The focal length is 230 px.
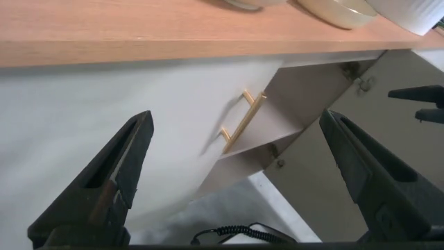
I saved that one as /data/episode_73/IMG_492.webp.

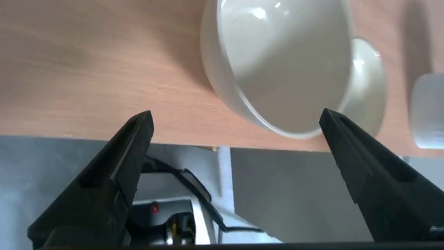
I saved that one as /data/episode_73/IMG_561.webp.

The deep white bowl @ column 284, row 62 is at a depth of 8 inches.
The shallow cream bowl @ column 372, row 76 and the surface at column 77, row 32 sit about 14 inches from each other.
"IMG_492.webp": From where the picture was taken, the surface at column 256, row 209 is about 37 inches away.
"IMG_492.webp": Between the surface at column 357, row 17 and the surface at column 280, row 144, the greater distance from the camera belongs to the surface at column 280, row 144.
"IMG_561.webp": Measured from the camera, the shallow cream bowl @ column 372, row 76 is 12 inches away.
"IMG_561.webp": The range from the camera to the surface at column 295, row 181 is 28 inches.
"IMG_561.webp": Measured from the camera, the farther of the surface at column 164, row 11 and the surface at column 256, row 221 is the surface at column 256, row 221.
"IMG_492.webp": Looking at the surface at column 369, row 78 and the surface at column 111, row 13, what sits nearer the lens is the surface at column 111, row 13.
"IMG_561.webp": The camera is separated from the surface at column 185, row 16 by 7 inches.
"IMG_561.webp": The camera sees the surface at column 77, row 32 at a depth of 5 inches.
